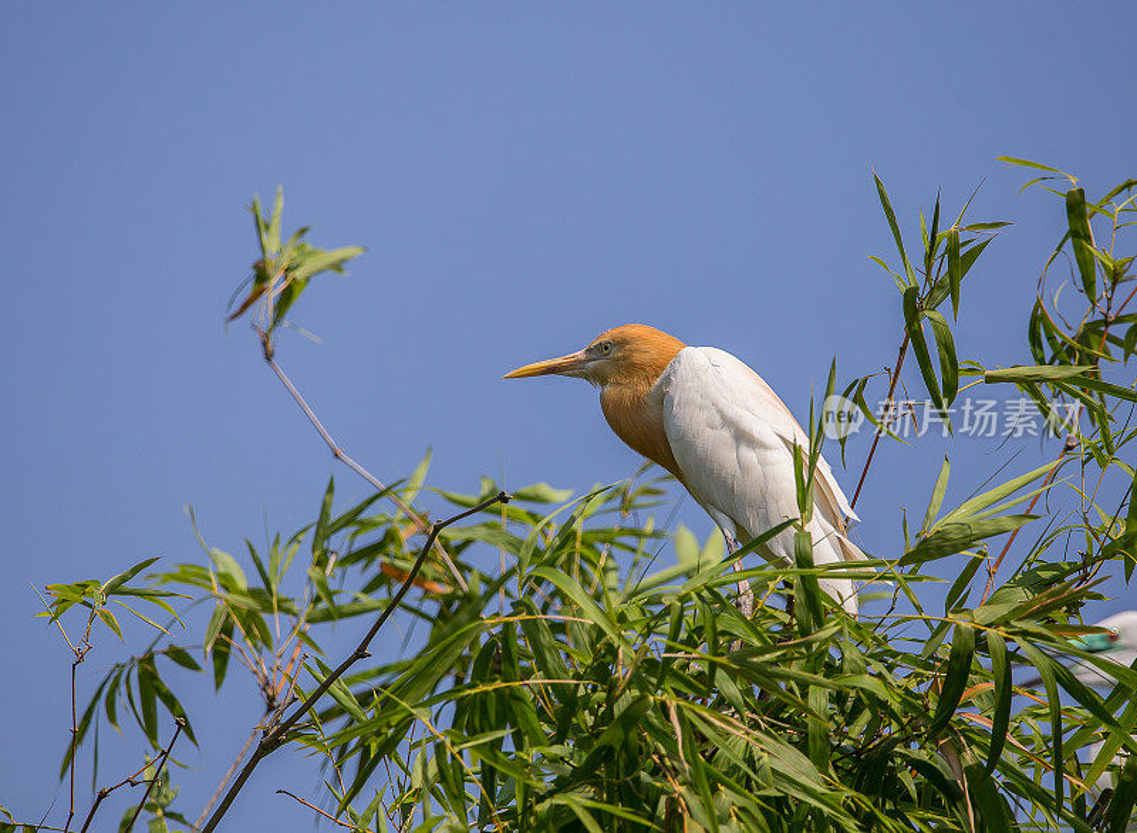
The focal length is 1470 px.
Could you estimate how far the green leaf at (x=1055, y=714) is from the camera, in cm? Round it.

approx. 134cm

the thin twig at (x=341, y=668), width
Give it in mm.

approx. 9mm

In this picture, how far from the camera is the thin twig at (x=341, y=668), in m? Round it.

approx. 1.38m

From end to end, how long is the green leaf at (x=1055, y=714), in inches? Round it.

approx. 6in

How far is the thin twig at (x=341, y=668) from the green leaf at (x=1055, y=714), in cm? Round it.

approx. 66cm

